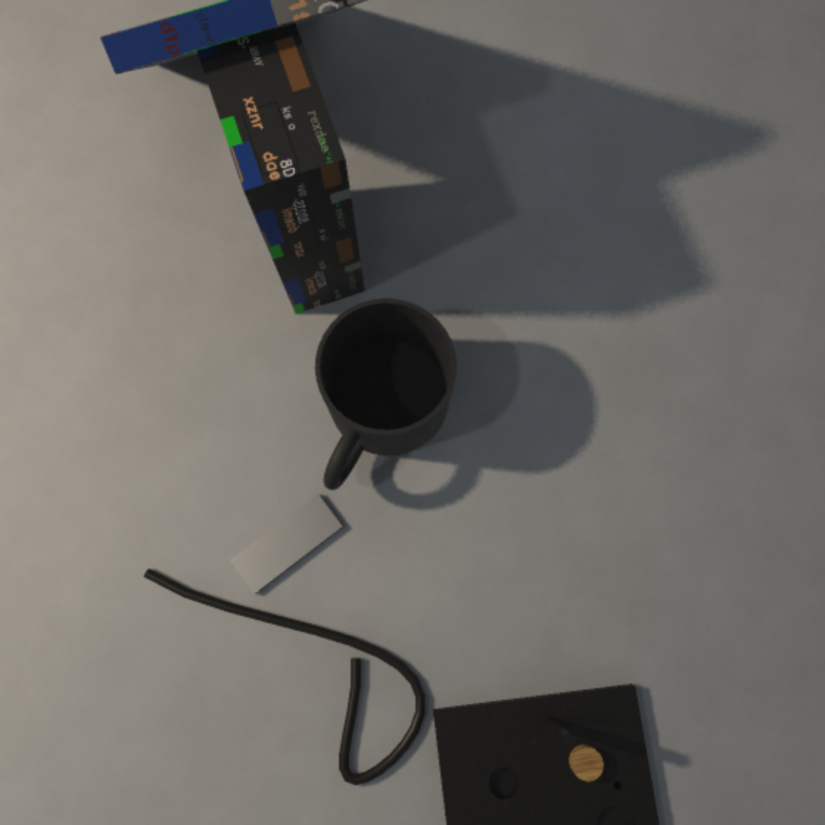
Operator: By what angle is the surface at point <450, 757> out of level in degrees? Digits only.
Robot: 0
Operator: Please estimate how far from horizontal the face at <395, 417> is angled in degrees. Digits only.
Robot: 0
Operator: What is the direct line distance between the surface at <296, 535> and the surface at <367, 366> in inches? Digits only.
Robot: 5.0
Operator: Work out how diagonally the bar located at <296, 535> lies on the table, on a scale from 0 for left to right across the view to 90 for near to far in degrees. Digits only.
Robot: 38
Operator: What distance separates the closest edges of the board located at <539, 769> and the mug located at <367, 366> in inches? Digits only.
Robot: 6.0
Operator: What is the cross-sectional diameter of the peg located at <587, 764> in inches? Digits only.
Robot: 0.8
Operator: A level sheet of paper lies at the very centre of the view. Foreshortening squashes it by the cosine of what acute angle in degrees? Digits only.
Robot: 13
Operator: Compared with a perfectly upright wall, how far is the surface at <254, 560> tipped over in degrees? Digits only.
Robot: 90
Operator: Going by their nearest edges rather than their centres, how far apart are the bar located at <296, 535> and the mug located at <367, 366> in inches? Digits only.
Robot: 0.9
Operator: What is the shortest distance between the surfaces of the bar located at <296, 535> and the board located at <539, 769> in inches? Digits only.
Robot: 5.0
